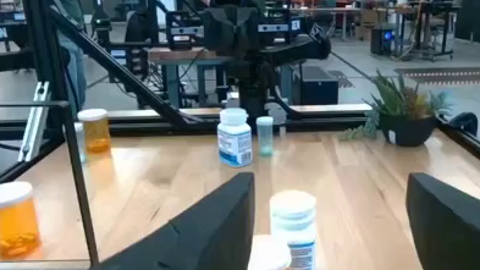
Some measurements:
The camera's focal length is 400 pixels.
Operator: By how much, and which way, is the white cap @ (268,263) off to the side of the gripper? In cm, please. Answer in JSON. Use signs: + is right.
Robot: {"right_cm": -3.2}
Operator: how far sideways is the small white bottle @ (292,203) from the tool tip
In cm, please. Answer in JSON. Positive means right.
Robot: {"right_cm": -1.5}
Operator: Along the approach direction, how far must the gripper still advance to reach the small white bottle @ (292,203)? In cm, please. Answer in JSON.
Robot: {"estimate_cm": 19.9}
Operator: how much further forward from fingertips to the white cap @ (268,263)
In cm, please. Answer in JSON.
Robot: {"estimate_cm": 13.9}
